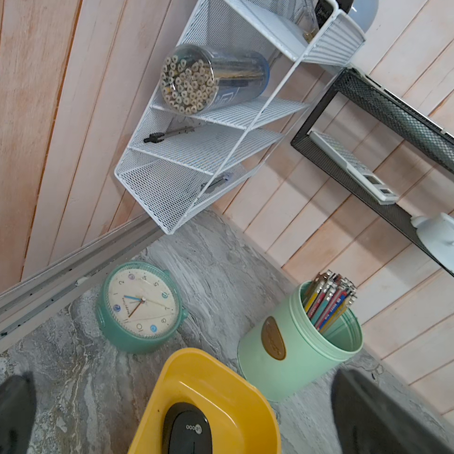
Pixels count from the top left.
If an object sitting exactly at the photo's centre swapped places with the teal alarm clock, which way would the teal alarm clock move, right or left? right
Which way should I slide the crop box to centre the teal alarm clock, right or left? left
